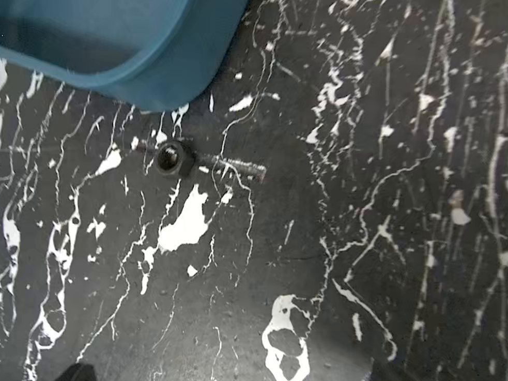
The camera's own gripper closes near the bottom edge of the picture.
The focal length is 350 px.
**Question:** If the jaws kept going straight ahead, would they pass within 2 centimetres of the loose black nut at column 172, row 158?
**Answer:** No.

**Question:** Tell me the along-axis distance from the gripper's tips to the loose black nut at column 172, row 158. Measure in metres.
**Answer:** 0.137

